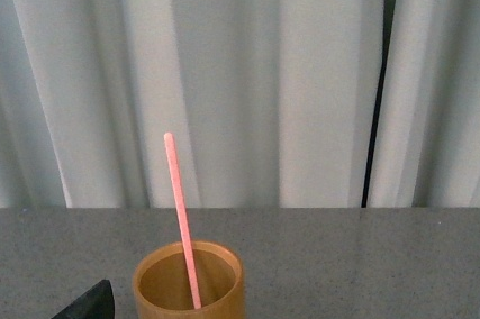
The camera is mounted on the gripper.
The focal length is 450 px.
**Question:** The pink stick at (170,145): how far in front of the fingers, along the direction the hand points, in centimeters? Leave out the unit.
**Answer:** 24.5

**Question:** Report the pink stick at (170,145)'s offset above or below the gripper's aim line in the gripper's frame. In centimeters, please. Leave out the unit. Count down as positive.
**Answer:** 7.3

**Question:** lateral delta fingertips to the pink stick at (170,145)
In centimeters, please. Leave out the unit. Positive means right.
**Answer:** -7.3

